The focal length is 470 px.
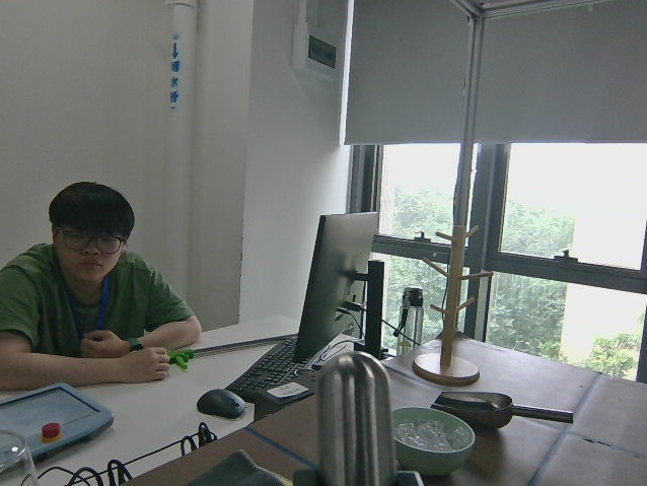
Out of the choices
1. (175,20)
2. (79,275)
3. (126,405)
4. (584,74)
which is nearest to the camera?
(126,405)

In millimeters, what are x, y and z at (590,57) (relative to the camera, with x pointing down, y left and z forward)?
(-887, -1276, 2247)

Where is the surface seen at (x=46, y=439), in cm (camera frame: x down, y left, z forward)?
(34.7, 48.9, 82.7)

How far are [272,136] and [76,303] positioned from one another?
1.550 m

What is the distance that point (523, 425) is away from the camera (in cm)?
85.3

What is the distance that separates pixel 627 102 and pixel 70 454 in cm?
250.2

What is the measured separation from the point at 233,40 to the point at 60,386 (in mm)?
1981

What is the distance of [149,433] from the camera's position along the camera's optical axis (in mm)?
930

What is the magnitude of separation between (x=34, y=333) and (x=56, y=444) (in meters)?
0.437

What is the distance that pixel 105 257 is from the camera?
4.043 feet

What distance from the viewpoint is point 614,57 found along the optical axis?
2192 millimetres

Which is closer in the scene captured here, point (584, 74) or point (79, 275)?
point (79, 275)

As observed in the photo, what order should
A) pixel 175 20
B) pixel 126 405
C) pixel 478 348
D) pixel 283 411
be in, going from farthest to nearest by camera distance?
pixel 175 20 → pixel 478 348 → pixel 126 405 → pixel 283 411

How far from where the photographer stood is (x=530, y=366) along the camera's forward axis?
46.11 inches

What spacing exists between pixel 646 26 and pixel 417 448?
2349mm

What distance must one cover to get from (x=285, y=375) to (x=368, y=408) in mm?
1112

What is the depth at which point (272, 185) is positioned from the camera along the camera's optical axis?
8.634 feet

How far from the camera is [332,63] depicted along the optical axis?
2.922m

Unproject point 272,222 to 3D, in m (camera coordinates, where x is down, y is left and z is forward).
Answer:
(-0.114, 0.289, 2.659)

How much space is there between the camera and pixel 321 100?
2.930 meters

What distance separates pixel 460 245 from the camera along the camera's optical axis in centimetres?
109.2

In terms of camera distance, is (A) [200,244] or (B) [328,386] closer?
(B) [328,386]

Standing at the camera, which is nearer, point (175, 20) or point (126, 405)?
point (126, 405)
